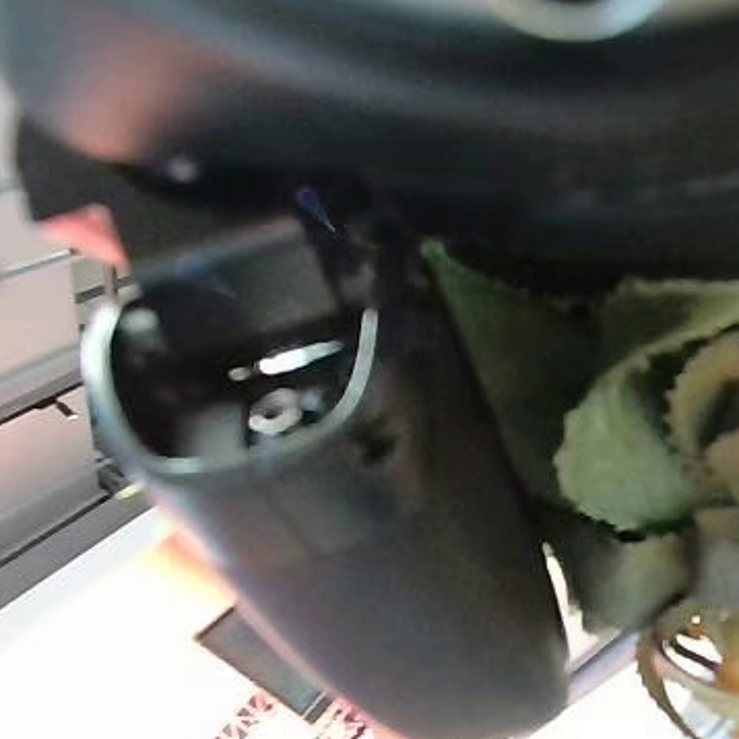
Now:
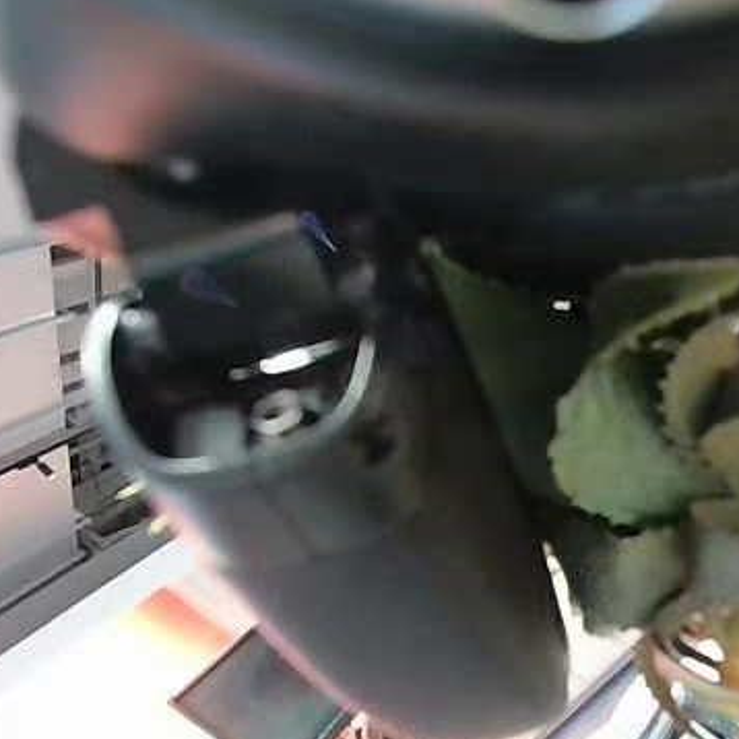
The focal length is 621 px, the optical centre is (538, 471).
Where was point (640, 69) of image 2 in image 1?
on the gripper
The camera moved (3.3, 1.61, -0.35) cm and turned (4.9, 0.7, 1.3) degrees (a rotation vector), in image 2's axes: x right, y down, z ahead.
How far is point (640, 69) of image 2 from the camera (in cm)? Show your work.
Same point in image 1: it moves with the camera, so can't triangulate
Depth ≈ 4.6 cm
